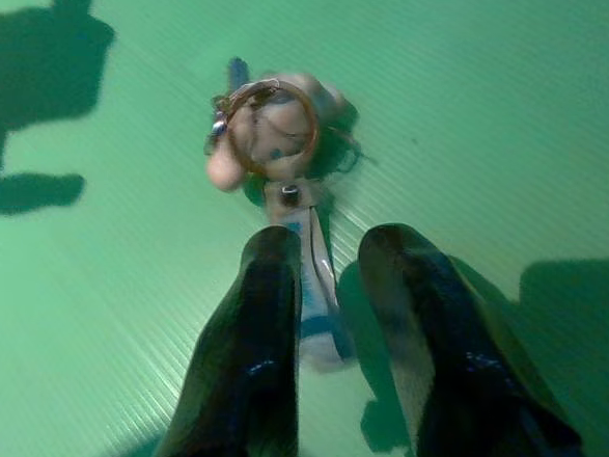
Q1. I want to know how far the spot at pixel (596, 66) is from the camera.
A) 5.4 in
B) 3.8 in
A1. A

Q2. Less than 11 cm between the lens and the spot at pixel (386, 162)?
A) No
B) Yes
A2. A

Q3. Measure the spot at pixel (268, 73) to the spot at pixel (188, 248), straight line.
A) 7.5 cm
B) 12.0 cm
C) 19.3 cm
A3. A

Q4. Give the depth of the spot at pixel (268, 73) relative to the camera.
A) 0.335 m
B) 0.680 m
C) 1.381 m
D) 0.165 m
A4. D

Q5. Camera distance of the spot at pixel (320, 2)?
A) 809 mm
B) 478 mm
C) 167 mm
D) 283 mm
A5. C

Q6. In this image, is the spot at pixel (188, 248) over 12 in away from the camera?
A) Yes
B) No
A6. B

